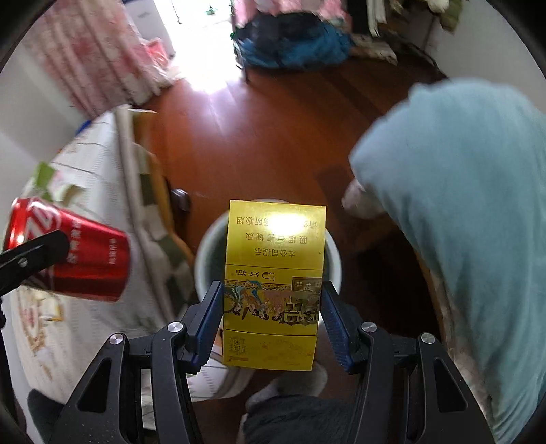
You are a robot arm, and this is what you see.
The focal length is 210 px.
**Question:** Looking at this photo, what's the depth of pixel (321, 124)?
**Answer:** 76.6 centimetres.

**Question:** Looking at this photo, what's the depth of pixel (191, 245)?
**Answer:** 66.4 centimetres.

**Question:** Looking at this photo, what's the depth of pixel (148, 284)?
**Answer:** 29.9 centimetres.

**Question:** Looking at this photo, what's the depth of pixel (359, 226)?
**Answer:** 63.3 centimetres.

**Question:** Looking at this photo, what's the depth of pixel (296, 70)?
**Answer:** 88.5 centimetres.

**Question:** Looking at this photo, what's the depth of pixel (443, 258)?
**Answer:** 13.0 centimetres.

